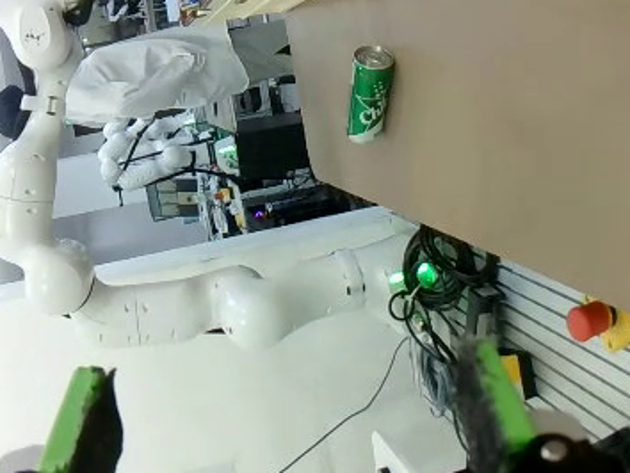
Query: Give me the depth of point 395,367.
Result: 1.93 m
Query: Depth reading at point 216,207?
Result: 2.85 m
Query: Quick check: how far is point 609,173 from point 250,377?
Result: 1.50 m
